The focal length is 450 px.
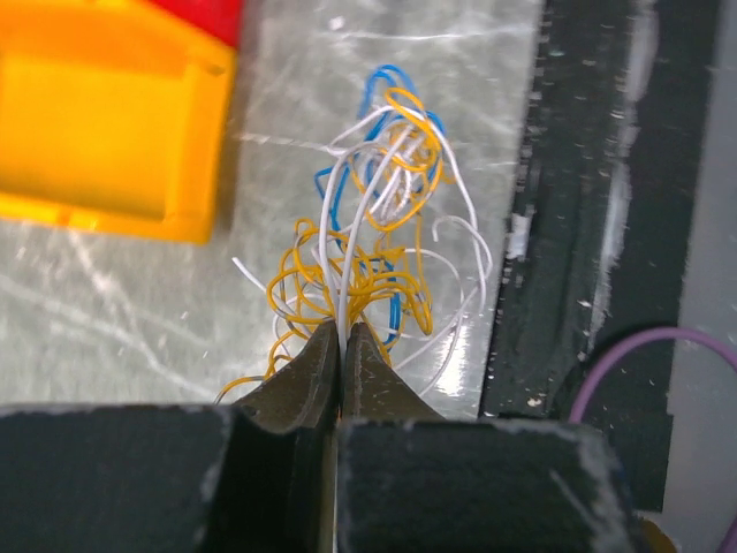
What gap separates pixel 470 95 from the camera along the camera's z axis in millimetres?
300

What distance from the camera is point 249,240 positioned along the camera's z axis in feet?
0.988

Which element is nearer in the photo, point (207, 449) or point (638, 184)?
point (207, 449)

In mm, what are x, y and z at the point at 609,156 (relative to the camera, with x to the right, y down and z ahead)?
(162, -82, 297)

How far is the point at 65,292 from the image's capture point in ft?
0.990

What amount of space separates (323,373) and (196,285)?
229 mm

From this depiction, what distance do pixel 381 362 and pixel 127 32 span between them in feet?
0.816

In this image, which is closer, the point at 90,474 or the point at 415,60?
the point at 90,474

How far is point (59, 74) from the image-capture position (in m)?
0.299

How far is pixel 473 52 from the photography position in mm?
300

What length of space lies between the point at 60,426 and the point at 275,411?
0.150 feet

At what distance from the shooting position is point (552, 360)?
0.977 ft

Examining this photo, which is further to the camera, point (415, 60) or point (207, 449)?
point (415, 60)

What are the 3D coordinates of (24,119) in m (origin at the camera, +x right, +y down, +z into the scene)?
(-0.230, -0.108, 0.300)

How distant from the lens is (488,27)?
0.300m

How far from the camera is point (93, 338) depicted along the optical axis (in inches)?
11.88

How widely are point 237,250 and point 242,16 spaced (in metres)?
0.158
